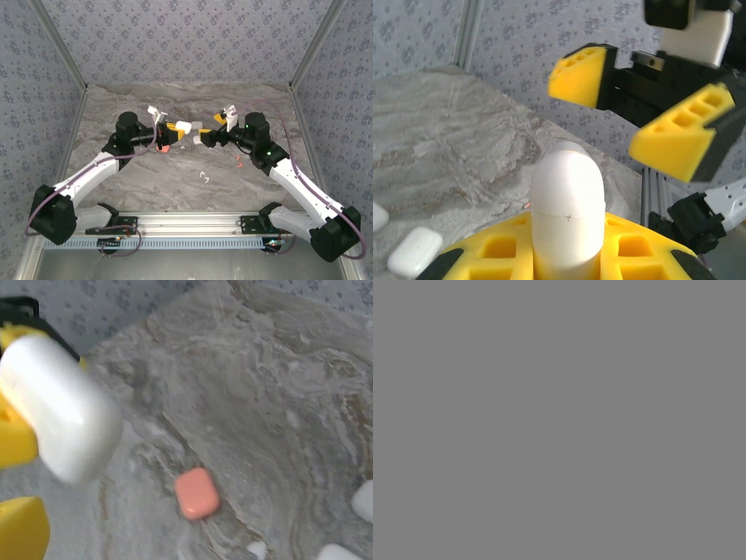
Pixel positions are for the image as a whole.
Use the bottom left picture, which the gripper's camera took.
1. Check whether the small orange-pink case at (196, 492) measures more than 7 cm from side to side. Write 1 for yes and 0 for no.
0
2. what is distance of the small orange-pink case at (196, 492) to the camera
[cm]
~40.2 cm
